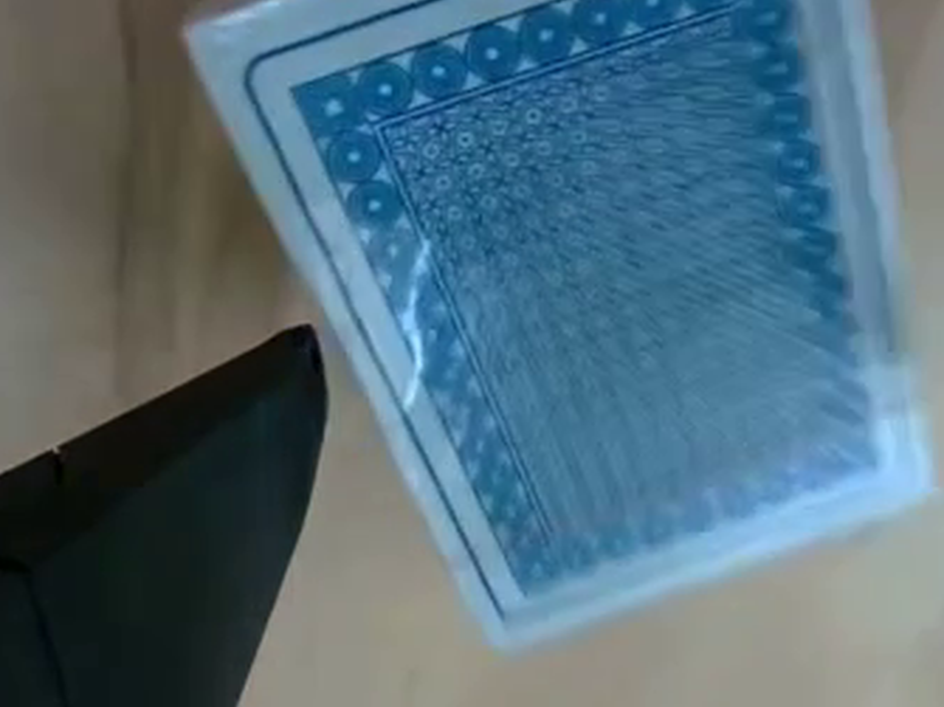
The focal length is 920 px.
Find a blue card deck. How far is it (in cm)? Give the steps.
Position in the image: (595, 229)
Opposite edges: (340, 340), (888, 146)
Apparent span = sqrt((888 - 340)^2 + (340 - 146)^2) = 581 px
Actual span ≈ 6.5 cm
Distance = focal length * actual span / apparent span = 920 * 6.5 / 581 = 10.3 cm
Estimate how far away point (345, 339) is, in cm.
10.2
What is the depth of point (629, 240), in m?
0.102
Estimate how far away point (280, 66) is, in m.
0.088
